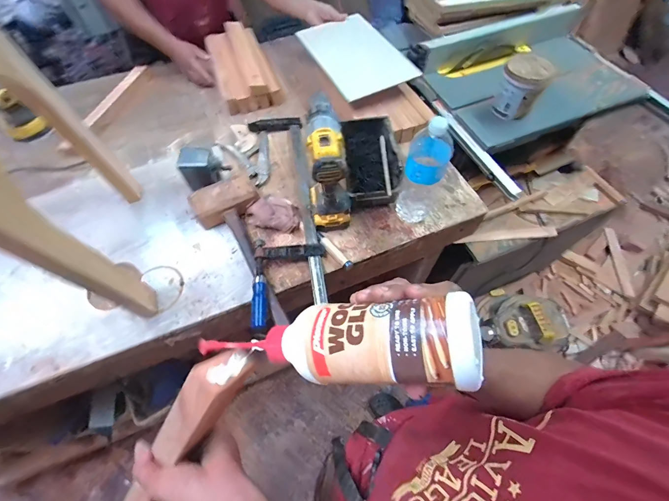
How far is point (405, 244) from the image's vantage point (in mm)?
700

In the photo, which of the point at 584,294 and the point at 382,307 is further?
the point at 584,294

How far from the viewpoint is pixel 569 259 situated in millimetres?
1539

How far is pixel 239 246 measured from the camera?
2.279ft

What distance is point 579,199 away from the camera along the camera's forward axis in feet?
3.51

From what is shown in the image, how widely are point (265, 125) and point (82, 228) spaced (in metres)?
0.52

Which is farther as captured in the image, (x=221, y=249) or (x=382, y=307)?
(x=221, y=249)

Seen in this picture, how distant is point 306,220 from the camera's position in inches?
28.64

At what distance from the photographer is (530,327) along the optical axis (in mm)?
976

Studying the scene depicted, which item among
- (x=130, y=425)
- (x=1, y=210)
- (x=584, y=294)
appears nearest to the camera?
(x=1, y=210)

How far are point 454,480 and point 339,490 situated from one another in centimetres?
26.4

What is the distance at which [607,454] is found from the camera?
0.687ft

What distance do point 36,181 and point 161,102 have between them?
0.43 meters

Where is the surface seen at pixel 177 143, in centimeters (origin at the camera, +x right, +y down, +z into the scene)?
(-44.6, -30.2, 87.1)

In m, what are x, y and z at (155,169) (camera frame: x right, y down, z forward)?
(-0.479, -0.217, 0.822)

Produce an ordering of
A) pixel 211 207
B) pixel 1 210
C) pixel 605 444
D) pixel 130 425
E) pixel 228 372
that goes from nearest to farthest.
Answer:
pixel 605 444 → pixel 228 372 → pixel 1 210 → pixel 211 207 → pixel 130 425

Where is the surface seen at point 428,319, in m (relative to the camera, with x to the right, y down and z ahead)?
(0.063, 0.047, 0.208)

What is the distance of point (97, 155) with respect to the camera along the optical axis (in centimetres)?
65.4

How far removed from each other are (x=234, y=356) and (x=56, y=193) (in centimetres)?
77.1

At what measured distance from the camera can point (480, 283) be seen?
5.691ft

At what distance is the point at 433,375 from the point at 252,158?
2.523 feet

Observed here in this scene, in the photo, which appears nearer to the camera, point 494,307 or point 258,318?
point 258,318

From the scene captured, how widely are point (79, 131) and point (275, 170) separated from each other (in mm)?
408
